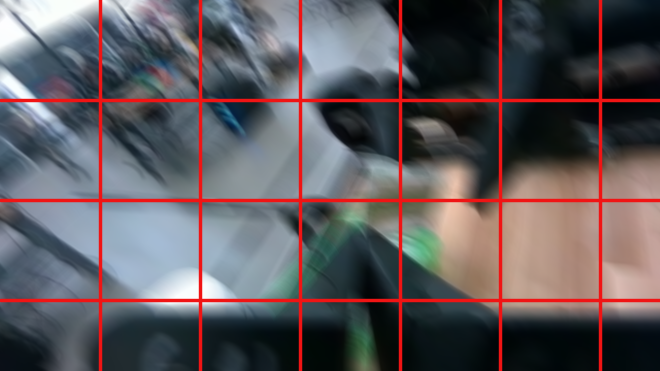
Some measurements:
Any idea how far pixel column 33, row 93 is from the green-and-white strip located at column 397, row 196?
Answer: ~577.0 cm
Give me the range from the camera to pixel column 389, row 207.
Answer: ~13.8 cm
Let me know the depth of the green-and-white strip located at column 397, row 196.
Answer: ~13.8 cm
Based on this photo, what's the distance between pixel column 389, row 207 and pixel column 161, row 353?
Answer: ~11.1 cm
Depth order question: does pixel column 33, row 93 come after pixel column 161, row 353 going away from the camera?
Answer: Yes
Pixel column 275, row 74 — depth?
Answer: ~442.1 cm
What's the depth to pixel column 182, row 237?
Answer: ~257.4 cm
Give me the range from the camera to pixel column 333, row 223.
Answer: ~63.4 cm
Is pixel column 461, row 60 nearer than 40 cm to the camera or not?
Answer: Yes
